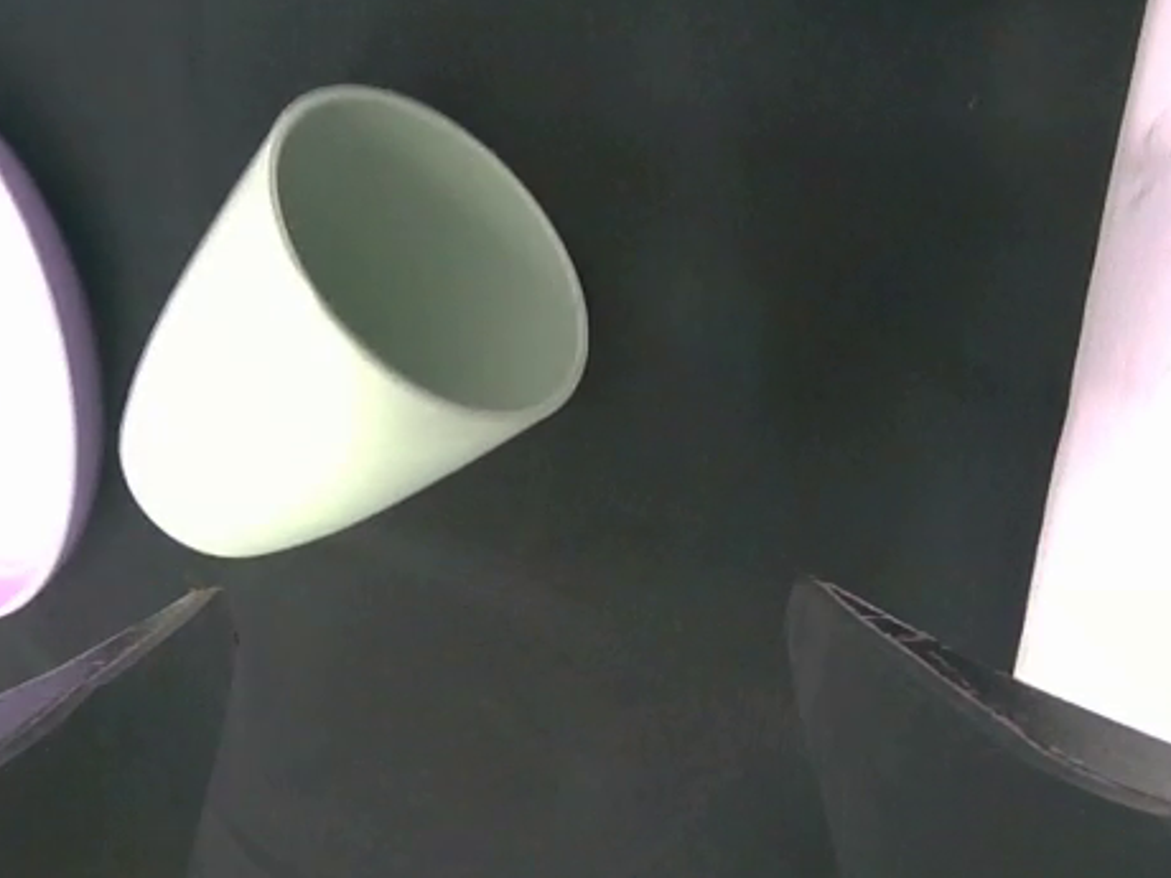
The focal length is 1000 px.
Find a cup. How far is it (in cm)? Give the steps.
Location: (375, 316)
Opposite edges: (243, 556), (488, 148)
Size in pixels = √((488 − 243)² + (556 − 148)²) = 476 px
Physical size ≈ 11.2 cm
Depth = focal length × physical size / size in pixels = 1000 × 11.2 / 476 = 23.5 cm
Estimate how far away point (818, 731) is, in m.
0.138
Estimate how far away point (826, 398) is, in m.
0.204
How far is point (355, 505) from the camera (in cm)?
21.5
